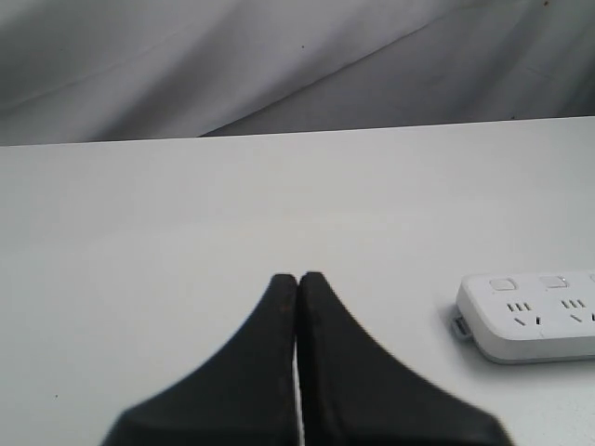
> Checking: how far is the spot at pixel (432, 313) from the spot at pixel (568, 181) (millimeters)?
312 millimeters
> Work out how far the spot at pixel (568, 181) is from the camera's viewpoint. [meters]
Roughly 0.561 meters from the viewpoint.
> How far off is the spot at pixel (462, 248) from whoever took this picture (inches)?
Its depth is about 17.5 inches.
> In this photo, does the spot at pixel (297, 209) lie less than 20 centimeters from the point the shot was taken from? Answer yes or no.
no
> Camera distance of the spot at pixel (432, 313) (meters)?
Approximately 0.371 meters.
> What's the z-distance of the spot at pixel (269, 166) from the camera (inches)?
Roughly 23.2 inches from the viewpoint.
